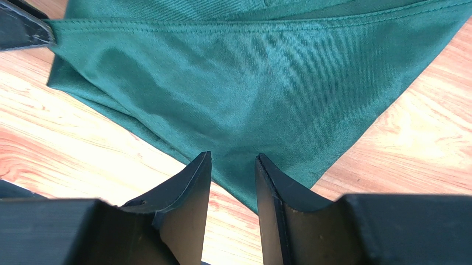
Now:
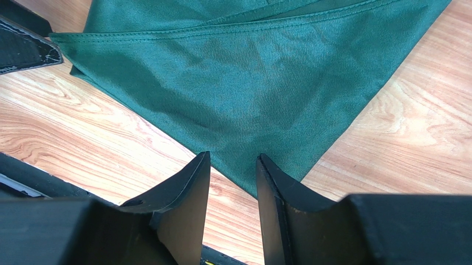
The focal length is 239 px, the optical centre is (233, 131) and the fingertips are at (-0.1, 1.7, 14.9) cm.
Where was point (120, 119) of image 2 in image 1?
[106, 133]
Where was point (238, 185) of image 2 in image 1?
[235, 197]
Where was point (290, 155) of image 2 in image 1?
[292, 170]
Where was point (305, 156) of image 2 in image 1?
[309, 172]
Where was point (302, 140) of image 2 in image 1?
[307, 155]
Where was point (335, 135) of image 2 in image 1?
[341, 151]
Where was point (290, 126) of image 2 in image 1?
[295, 139]
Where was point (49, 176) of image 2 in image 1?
[31, 193]
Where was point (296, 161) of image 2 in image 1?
[298, 177]
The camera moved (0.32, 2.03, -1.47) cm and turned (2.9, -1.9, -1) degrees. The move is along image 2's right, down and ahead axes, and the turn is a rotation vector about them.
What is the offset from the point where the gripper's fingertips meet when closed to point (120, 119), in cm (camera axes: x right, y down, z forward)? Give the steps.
In image 1: (106, 133)
Lens distortion: small
Without the rotation = (106, 133) rotated by (-2.9, 1.9, 1) degrees = (116, 143)
Disparity in y = 143 - 119 = 24 px
Pixels from centre = 143 - 131 = 12 px
Depth = (focal length · move down - pixels from centre · move ahead) / disparity = (239 · 2.03 - 12 · (-1.47)) / 24 = (485.17 - (-17.64)) / 24 = 502.81 / 24 = 21.0 cm
Right of the camera = (x - centre x) · depth / focal length = (120 - 233) · 21.0 / 239 = -9.9 cm
Down from the camera = (y - centre y) · depth / focal length = (119 - 131) · 21.0 / 239 = -1.1 cm
From the fingertips = (right, down, depth) - fingertips = (-9.9, -1.1, 21.0) - (-0.1, 1.7, 14.9) = (-9.8, -2.8, 6.1) cm
Between the fingers? no
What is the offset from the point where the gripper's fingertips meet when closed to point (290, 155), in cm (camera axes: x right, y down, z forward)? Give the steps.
In image 1: (292, 170)
Lens distortion: small
Without the rotation = (292, 170) rotated by (-2.9, 1.9, 1) degrees = (300, 184)
Disparity in y = 184 - 155 = 29 px
Pixels from centre = 184 - 131 = 53 px
Depth = (focal length · move down - pixels from centre · move ahead) / disparity = (239 · 2.03 - 53 · (-1.47)) / 29 = (485.17 - (-77.91)) / 29 = 563.08 / 29 = 19.4 cm
Right of the camera = (x - centre x) · depth / focal length = (290 - 233) · 19.4 / 239 = 4.6 cm
Down from the camera = (y - centre y) · depth / focal length = (155 - 131) · 19.4 / 239 = 1.9 cm
From the fingertips = (right, down, depth) - fingertips = (4.6, 1.9, 19.4) - (-0.1, 1.7, 14.9) = (4.7, 0.2, 4.5) cm
Between the fingers? no
